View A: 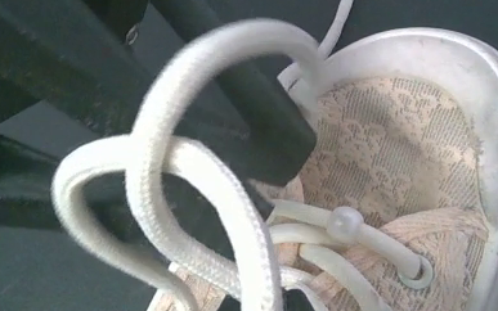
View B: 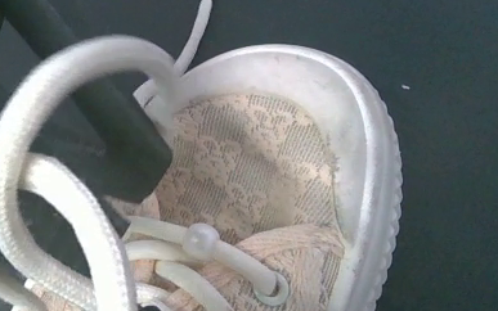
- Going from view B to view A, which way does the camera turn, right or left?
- Left
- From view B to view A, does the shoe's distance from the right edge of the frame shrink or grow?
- Shrink
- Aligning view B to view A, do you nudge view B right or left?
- Right
